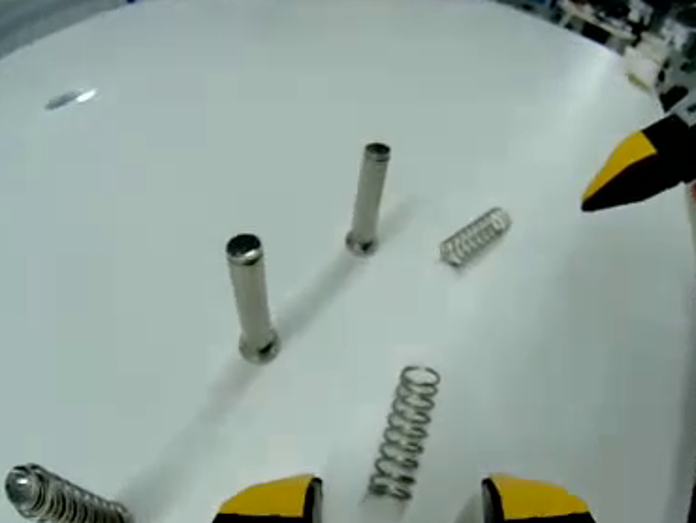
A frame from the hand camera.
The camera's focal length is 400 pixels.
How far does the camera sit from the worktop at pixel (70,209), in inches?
8.3 inches

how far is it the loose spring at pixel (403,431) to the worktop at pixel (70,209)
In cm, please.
23.4 centimetres

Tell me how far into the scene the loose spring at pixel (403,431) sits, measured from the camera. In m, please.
0.137 metres

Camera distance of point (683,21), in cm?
348.0 centimetres

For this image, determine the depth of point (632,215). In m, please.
0.273 metres

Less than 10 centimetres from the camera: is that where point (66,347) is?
No

